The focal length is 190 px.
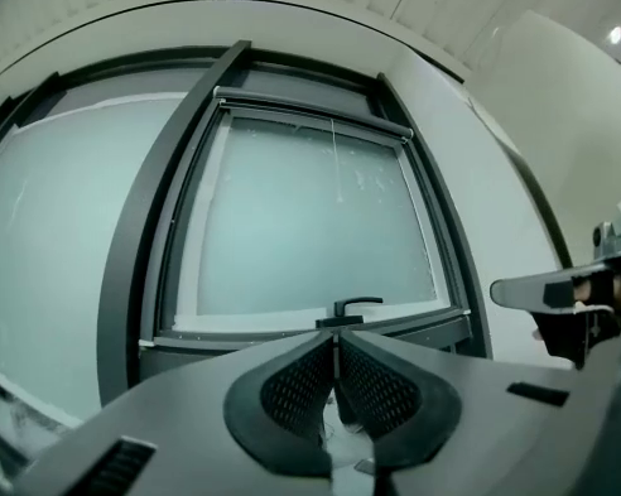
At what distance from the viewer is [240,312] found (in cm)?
42.9

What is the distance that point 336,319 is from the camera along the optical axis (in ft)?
1.38

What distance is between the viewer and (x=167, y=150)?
39.9cm

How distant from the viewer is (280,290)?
0.47 meters

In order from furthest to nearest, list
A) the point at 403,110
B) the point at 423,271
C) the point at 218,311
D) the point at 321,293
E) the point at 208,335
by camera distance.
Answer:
the point at 403,110, the point at 423,271, the point at 321,293, the point at 218,311, the point at 208,335

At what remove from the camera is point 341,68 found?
961 millimetres

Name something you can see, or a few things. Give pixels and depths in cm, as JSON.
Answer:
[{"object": "handle", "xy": [359, 301], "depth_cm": 46.0}]

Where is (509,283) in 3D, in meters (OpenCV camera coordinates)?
(0.174, 0.033, 0.115)

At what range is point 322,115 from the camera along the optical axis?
2.093 feet

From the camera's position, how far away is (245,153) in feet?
1.95

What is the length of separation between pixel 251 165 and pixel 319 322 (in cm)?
50.7

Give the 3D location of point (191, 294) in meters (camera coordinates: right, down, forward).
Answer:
(-0.281, 0.109, 0.412)

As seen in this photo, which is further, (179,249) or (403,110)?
(403,110)

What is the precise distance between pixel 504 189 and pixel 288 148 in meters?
0.72

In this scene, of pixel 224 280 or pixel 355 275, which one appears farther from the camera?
pixel 355 275

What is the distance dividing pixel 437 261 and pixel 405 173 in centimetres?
40.8

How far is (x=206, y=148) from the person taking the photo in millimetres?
522

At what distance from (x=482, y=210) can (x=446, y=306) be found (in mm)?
336
